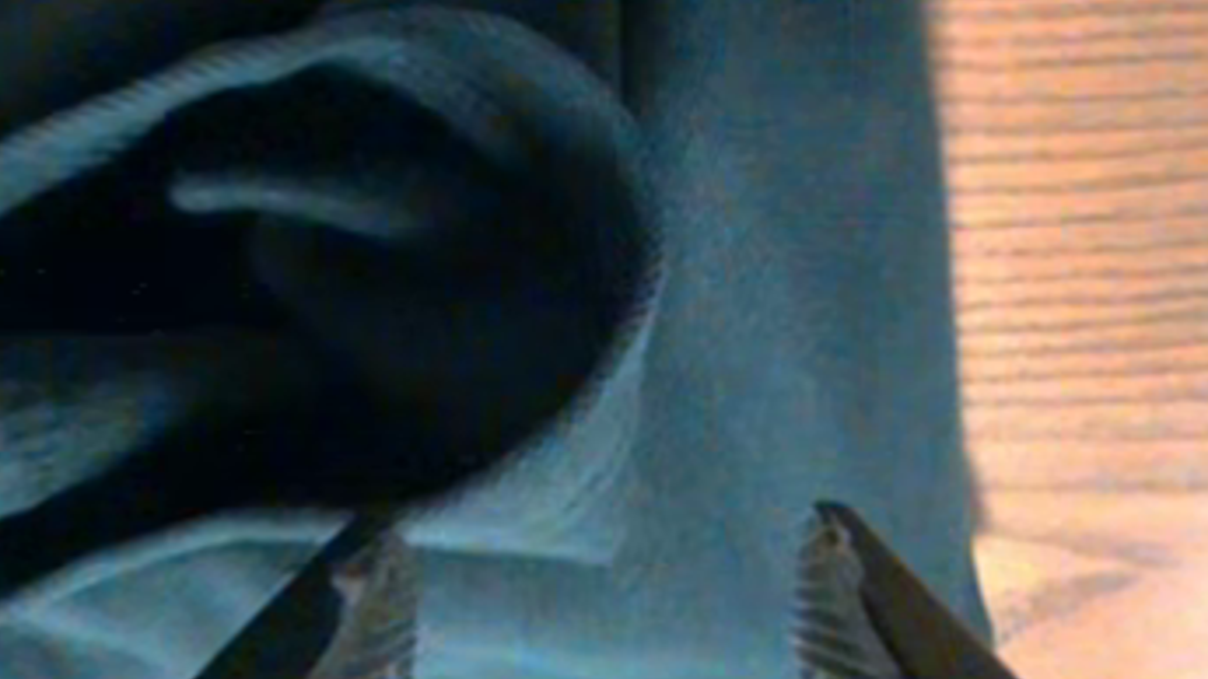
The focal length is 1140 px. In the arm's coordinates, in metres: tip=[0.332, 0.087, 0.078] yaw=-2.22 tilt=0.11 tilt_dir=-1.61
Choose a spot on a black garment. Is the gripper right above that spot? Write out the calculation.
Black garment: pixel (257, 180)
Where the gripper would land: (561, 270)
Gap right in the image ≈ -0.040 m
Gap up in the image ≈ 0.012 m
Image right, in the arm's axes = (cos(yaw), sin(yaw)) = (cos(-2.22), sin(-2.22)) = (-0.605, -0.797)
Image up, in the arm's axes = (-sin(yaw), cos(yaw)) = (0.797, -0.605)
Move = gap right × image right + gap up × image up = -0.040 × (-0.605, -0.797) + 0.012 × (0.797, -0.605) = (0.034, 0.025) m
Target = tip + move = (0.332, 0.087) + (0.034, 0.025) = (0.366, 0.112) m
Distance to move = √(0.034² + 0.025²) = 0.042 m
Lined up (within 0.02 m)? 0.042 ≥ 0.02, so no
